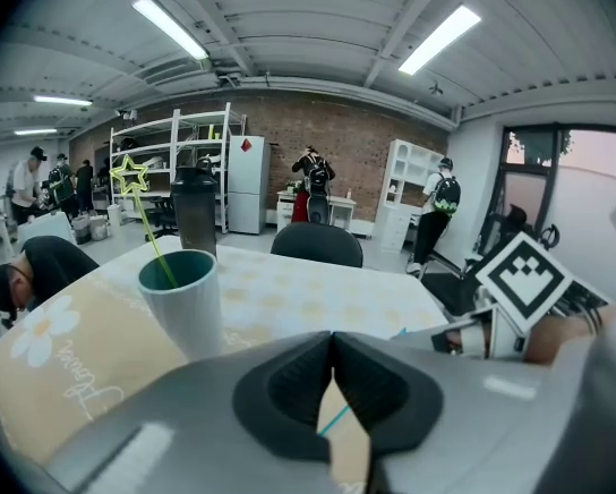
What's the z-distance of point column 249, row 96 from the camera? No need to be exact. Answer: 2.4 meters.
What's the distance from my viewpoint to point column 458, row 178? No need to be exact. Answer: 2.2 meters.
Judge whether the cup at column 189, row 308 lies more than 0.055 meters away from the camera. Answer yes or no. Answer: Yes.
